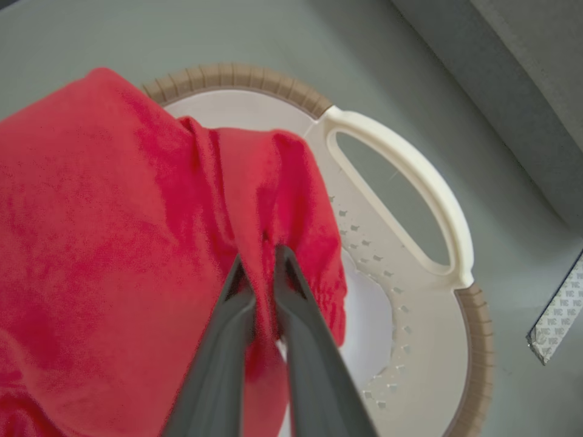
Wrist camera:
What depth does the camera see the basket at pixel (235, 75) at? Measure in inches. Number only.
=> 6.1
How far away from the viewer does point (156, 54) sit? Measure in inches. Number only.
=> 11.8
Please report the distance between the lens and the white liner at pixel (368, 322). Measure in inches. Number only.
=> 8.5
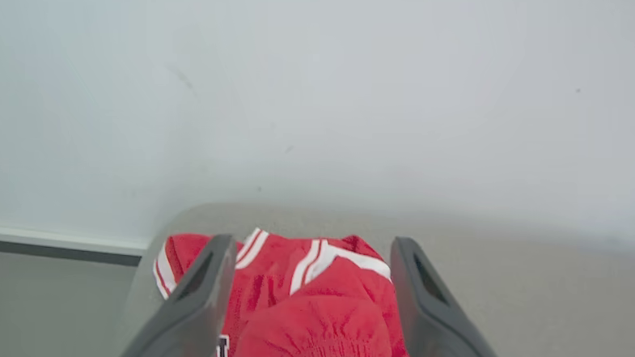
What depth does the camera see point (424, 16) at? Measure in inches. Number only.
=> 18.5
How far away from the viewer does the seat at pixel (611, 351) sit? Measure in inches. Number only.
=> 17.6
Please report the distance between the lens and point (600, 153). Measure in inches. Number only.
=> 23.6
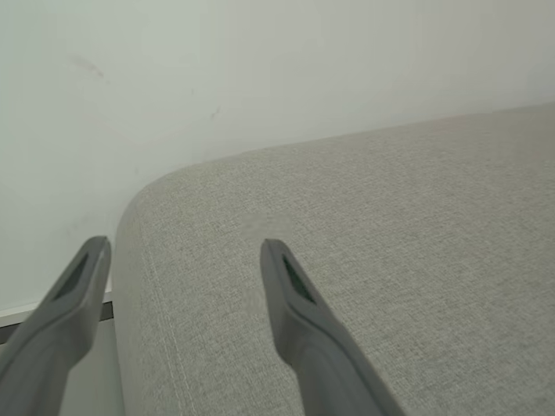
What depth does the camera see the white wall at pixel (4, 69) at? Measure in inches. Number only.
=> 15.3
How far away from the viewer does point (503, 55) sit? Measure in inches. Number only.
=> 28.0
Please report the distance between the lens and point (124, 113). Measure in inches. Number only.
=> 18.9
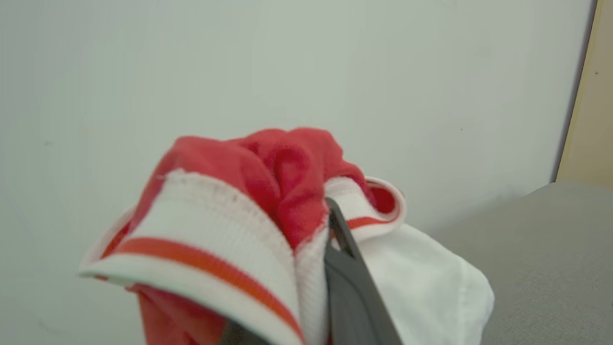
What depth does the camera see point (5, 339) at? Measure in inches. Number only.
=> 15.5
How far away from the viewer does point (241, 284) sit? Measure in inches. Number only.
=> 2.4
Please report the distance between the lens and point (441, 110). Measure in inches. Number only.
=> 33.6
